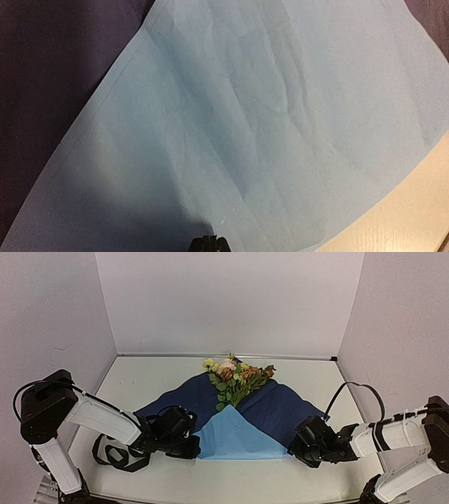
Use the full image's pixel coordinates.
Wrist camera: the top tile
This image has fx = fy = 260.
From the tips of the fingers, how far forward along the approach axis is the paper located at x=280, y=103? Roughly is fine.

4 cm from the fingertips.

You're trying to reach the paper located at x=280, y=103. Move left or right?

I'm going with right.

